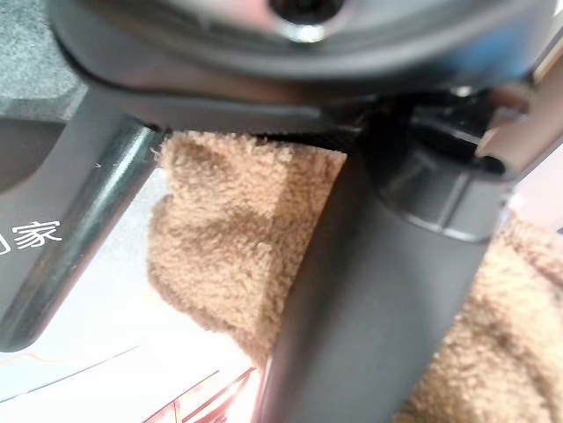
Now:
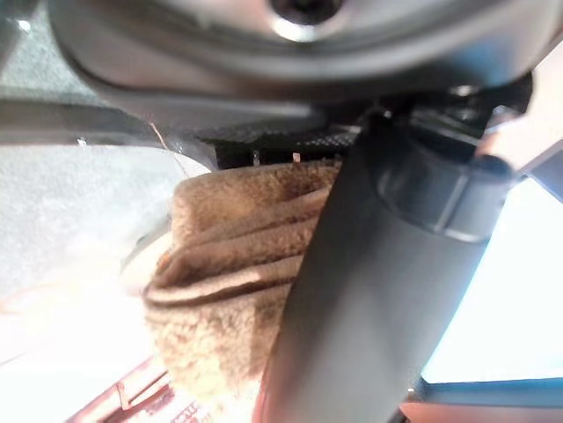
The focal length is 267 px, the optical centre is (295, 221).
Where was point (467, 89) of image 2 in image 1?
on the gripper
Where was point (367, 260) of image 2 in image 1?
on the gripper
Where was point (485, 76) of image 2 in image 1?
on the gripper
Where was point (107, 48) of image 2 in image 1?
on the gripper
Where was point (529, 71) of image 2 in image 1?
on the gripper
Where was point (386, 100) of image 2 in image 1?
on the gripper
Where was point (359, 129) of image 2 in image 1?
on the gripper
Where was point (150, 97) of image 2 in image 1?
on the gripper
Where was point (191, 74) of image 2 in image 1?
on the gripper
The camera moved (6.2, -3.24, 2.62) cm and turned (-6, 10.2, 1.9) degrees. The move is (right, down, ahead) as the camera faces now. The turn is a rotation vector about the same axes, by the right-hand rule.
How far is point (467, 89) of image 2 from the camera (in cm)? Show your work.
Same point in image 1: it moves with the camera, so can't triangulate
Depth by eye ≈ 5.2 cm
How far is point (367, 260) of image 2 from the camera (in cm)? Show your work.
Same point in image 1: it moves with the camera, so can't triangulate
Depth by eye ≈ 5.7 cm
